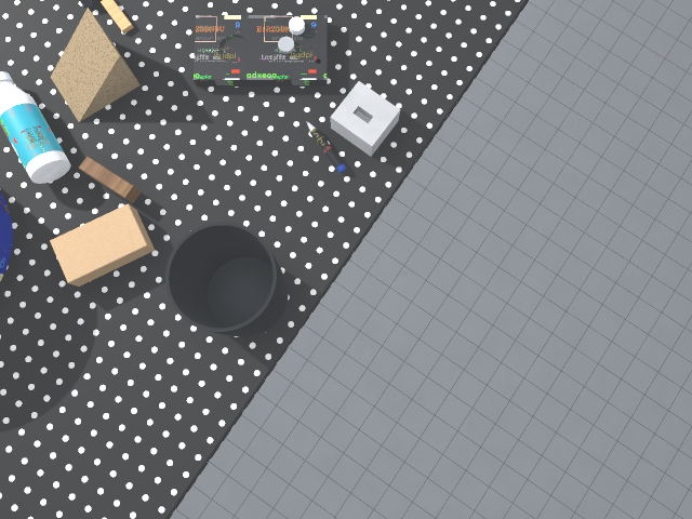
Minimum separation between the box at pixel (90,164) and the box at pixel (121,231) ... 1 centimetre
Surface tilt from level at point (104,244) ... 0 degrees
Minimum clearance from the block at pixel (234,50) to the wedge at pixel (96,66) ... 8 centimetres
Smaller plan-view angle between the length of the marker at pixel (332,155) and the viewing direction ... 36 degrees
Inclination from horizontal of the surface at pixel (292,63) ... 0 degrees
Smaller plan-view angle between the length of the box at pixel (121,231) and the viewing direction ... 63 degrees
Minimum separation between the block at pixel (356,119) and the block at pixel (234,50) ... 4 centimetres
